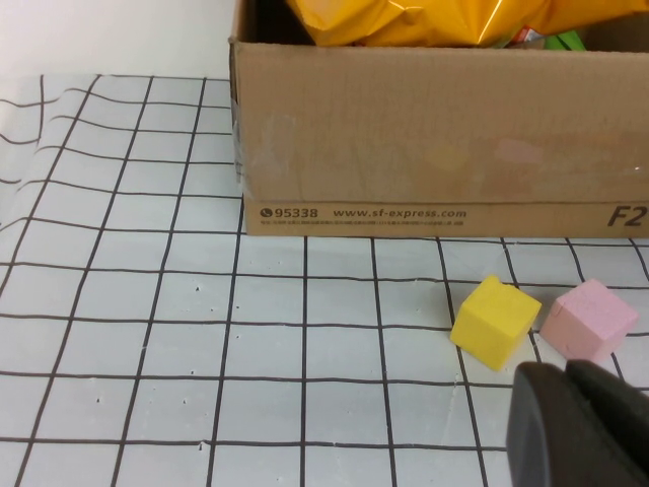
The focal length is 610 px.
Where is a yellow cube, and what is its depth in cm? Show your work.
Pixel: (497, 317)
Opposite edges: (471, 353), (514, 288)
Span in pixels = sqrt((514 - 471)**2 + (353 - 288)**2) = 78 px
Real span ~ 4.9 cm
Distance = focal length * real span / span in pixels = 610 * 4.9 / 78 = 38.3 cm
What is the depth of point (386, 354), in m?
0.389
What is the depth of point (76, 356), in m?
0.377
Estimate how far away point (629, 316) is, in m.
0.378
